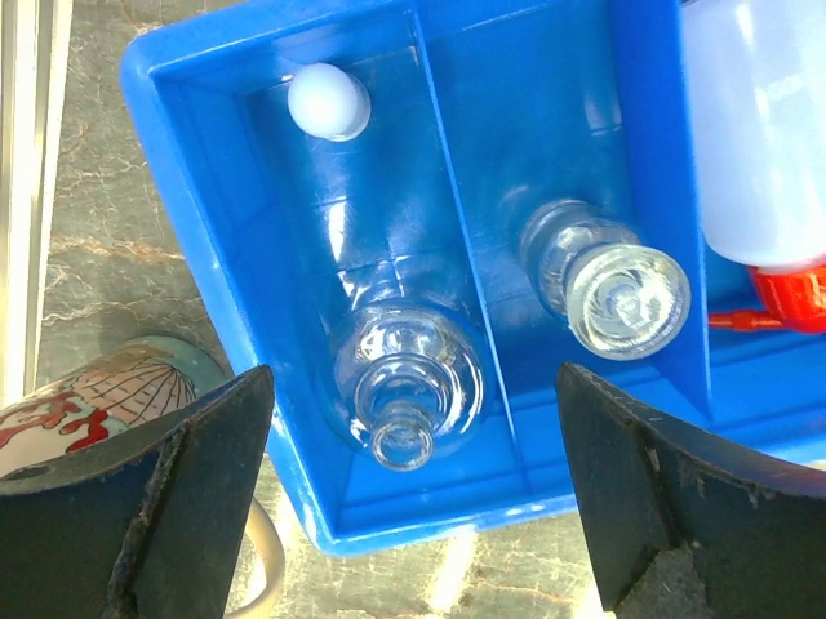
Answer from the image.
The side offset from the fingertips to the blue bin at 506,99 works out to 0.040 m right.
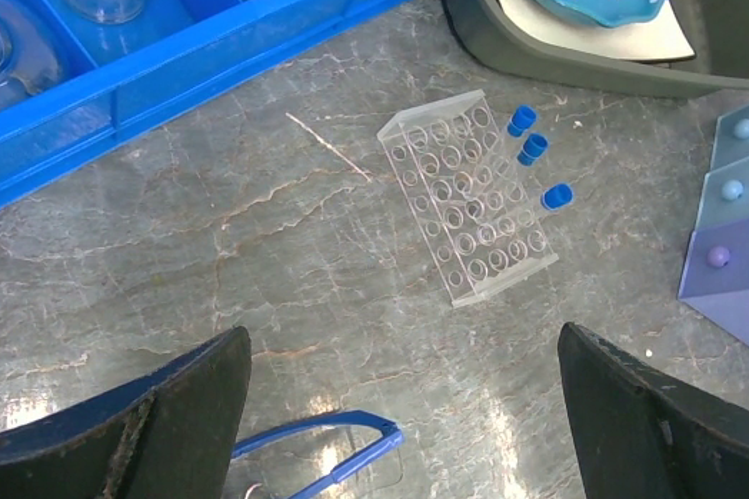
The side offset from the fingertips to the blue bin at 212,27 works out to 0.089 m left.
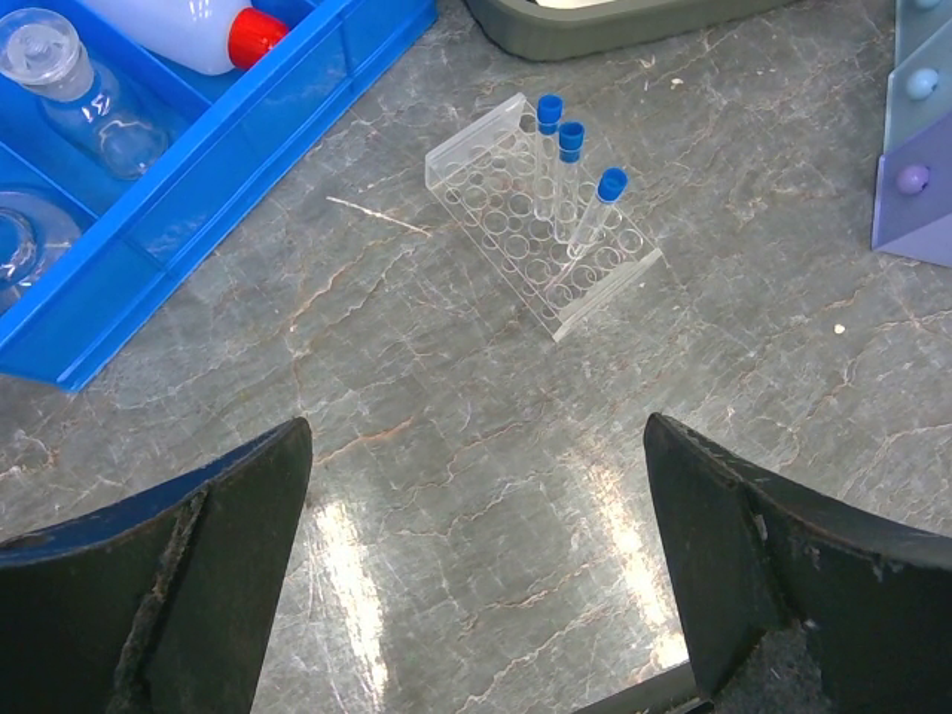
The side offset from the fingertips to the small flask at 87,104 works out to 0.202 m left.
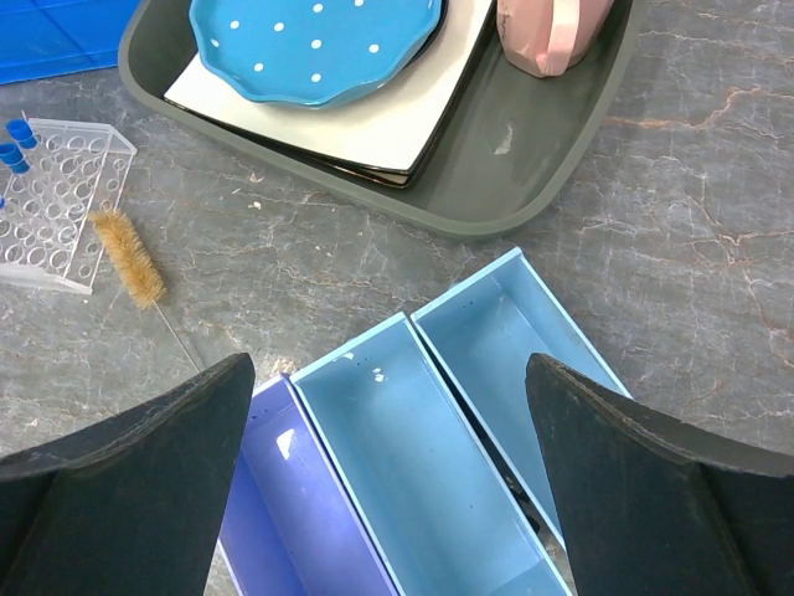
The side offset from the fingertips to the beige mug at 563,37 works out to 0.104 m right.
